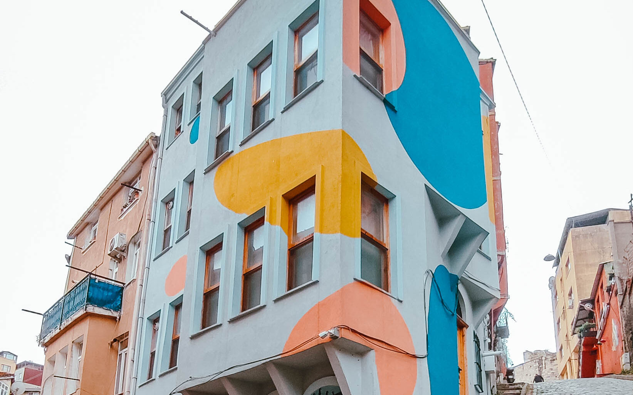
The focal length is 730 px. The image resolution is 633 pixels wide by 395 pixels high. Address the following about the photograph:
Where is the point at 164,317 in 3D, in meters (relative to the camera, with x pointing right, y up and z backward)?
(-3.78, -2.98, -18.15)

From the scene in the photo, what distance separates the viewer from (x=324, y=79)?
42.7 ft

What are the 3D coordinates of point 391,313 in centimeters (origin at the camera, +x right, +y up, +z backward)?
(123, -190, -1198)

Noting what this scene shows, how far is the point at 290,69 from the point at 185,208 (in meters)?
6.32

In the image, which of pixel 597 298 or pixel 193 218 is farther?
pixel 597 298

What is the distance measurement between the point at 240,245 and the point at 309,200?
2.05 m

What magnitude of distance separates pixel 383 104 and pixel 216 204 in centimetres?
422

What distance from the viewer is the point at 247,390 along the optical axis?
13.2 meters

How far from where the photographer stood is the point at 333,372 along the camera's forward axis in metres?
11.5

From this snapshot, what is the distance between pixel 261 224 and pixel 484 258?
6201 millimetres

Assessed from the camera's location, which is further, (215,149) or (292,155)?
(215,149)

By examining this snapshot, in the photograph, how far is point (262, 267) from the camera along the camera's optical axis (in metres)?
12.9

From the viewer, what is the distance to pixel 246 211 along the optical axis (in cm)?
1404

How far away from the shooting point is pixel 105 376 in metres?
21.6

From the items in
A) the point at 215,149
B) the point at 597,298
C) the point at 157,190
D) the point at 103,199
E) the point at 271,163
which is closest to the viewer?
the point at 271,163

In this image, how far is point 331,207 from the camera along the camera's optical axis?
464 inches

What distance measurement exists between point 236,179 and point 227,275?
2.04 meters

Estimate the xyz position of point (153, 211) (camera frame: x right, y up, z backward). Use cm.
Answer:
(-465, -39, -2082)

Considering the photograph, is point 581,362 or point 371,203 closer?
point 371,203

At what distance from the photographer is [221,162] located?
15.6 m

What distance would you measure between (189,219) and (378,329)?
8.61m

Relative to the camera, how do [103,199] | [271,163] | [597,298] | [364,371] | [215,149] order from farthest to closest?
1. [597,298]
2. [103,199]
3. [215,149]
4. [271,163]
5. [364,371]

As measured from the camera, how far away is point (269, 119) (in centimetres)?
1419
